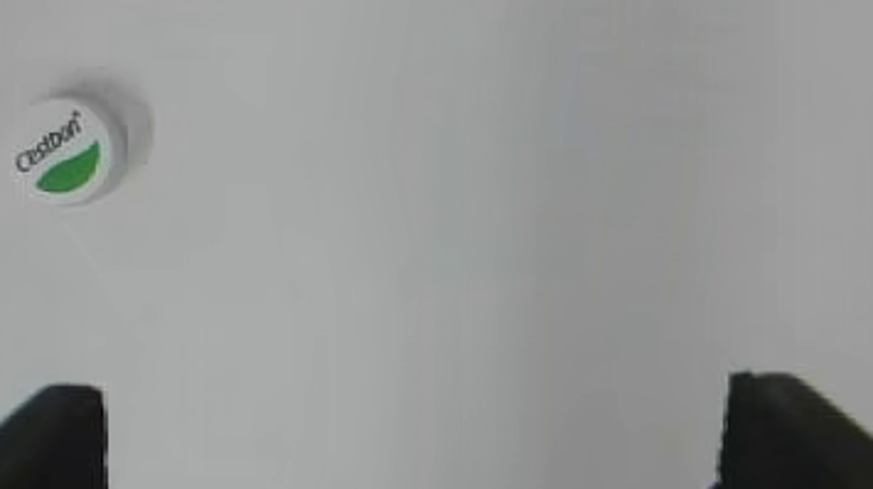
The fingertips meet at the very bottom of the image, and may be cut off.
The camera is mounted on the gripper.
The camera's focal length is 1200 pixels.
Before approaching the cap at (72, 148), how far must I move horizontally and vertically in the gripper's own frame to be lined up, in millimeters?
left: 92 millimeters; down: 48 millimeters

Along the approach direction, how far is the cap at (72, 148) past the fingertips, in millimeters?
217 millimeters

